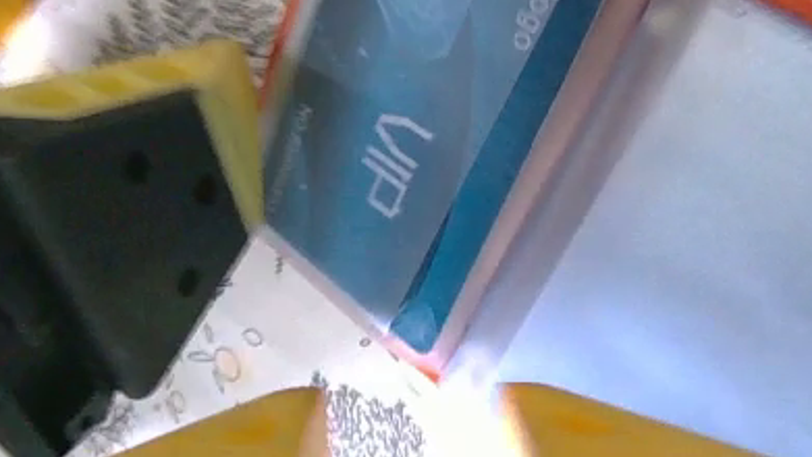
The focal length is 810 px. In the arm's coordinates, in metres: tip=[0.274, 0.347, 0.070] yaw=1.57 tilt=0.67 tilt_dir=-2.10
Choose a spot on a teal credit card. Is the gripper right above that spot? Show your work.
Teal credit card: at (410, 106)
Spot straight below the gripper: (594, 290)
Error right in the image ≈ -0.037 m
Error up in the image ≈ 0.030 m
Image right, in the arm's axes = (cos(yaw), sin(yaw)) = (cos(1.57), sin(1.57)) = (0.001, 1.000)
Image up, in the arm's axes = (-sin(yaw), cos(yaw)) = (-1.000, 0.001)
Move = error right · image right + error up · image up = -0.037 · (0.001, 1.000) + 0.030 · (-1.000, 0.001) = (-0.030, -0.037) m
Target = tip + move = (0.274, 0.347) + (-0.030, -0.037) = (0.244, 0.310) m
Length of the move = √((-0.030)² + (-0.037)²) = 0.048 m
Lined up (within 0.02 m)? 0.048 ≥ 0.02, so no
